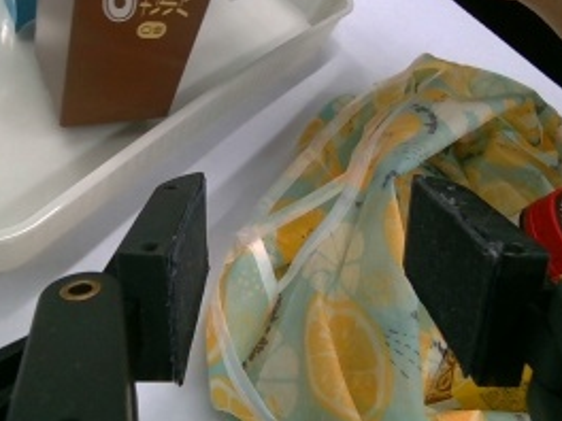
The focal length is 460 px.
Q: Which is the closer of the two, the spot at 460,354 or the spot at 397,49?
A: spot at 460,354
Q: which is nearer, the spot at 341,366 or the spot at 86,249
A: spot at 341,366
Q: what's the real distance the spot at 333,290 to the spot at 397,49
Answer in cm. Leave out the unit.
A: 29.7
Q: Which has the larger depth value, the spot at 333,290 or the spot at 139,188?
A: spot at 139,188
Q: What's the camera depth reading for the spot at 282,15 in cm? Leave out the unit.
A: 35.2
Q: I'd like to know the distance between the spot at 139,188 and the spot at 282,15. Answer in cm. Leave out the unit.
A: 20.3
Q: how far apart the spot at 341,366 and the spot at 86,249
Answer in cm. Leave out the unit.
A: 11.5
